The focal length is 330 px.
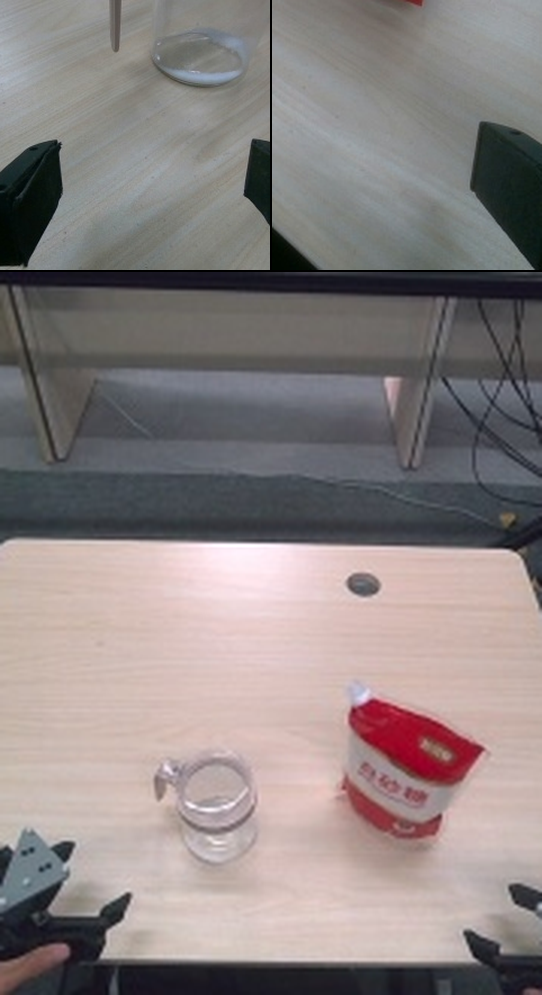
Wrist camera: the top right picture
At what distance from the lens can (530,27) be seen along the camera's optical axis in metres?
0.187

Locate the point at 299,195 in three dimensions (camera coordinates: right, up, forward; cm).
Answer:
(-4.4, -2.5, 12.9)

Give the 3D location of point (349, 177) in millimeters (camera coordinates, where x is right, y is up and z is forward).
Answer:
(-24, -18, 135)

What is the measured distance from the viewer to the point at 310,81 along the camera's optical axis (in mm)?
153

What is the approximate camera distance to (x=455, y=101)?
0.524ft

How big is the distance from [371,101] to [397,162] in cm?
3.2

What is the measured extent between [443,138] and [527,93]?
4.8 centimetres

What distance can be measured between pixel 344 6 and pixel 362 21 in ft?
0.051

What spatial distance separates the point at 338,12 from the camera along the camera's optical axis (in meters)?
0.176

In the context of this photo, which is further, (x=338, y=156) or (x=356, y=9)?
(x=356, y=9)

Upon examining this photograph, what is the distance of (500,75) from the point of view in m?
0.170

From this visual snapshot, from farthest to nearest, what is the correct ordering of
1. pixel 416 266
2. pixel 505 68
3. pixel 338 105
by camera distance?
pixel 505 68 > pixel 338 105 > pixel 416 266

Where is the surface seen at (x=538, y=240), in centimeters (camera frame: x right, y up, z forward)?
(2.8, -2.3, 8.0)

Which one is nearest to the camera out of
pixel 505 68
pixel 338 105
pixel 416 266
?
pixel 416 266

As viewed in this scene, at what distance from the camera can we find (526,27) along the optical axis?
7.36 inches

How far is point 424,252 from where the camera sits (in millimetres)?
127

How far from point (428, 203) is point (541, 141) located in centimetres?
5.8

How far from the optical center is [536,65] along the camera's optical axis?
176mm

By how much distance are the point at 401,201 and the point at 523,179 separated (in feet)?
0.198

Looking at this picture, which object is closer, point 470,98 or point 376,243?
point 376,243

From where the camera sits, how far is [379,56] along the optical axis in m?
0.166

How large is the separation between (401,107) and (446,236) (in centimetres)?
5.8

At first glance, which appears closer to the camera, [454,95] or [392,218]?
[392,218]
